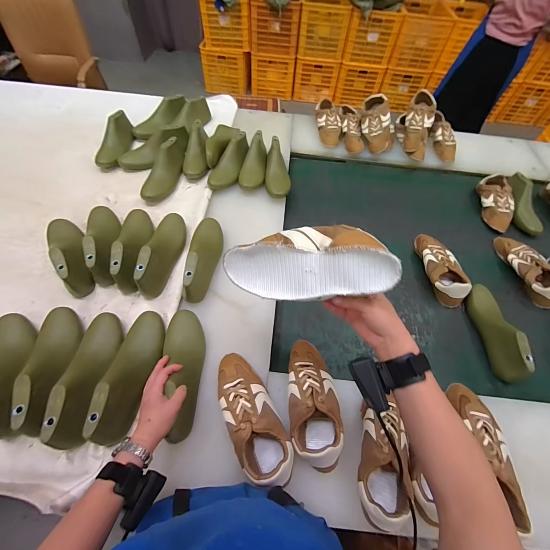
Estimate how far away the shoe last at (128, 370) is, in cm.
53.4
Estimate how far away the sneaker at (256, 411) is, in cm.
51.8
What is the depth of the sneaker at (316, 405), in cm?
53.5
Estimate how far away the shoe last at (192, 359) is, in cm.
54.8
